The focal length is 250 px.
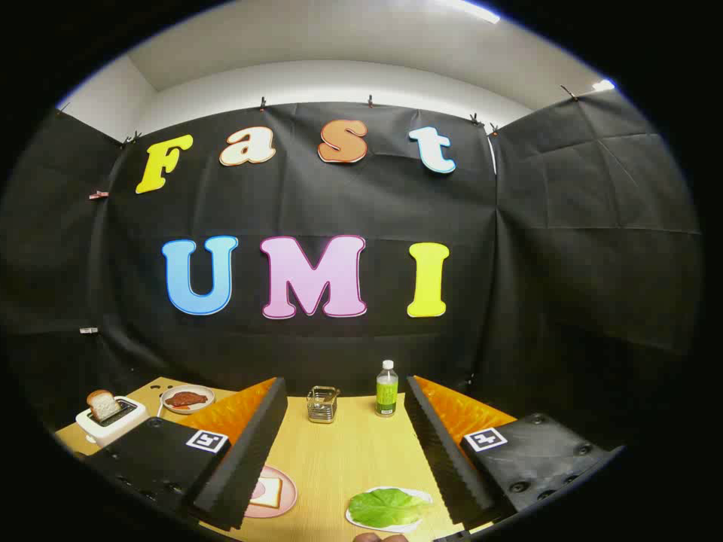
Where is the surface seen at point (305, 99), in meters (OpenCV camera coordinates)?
(-0.237, -0.885, 0.824)

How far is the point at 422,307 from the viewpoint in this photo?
0.864 meters

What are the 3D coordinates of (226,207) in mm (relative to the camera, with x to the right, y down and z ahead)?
(-481, -269, 767)

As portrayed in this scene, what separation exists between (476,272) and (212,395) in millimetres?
1105

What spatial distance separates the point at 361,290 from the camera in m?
0.828

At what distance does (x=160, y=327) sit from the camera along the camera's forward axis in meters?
0.725

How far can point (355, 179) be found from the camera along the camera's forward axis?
83.1cm

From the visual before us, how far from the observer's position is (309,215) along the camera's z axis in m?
0.804

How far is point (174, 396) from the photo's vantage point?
1.799ft

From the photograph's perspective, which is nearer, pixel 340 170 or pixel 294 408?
pixel 294 408

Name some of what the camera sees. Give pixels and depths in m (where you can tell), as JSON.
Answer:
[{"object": "white tray", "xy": [423, 496]}, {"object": "little wire holder", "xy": [322, 404]}, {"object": "leafy greens", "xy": [387, 507]}, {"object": "white toaster", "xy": [110, 419]}, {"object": "wooden table", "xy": [344, 460], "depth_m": 0.399}, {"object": "green label", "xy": [387, 388], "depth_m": 0.587}]

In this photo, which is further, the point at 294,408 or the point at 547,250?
the point at 547,250

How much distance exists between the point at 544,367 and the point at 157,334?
4.979 ft

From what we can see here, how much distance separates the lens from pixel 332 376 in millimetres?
808

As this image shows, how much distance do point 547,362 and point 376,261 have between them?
0.771 metres

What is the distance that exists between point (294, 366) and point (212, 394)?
33.0cm

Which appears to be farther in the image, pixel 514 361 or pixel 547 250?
pixel 514 361

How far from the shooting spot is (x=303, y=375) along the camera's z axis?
0.793 m
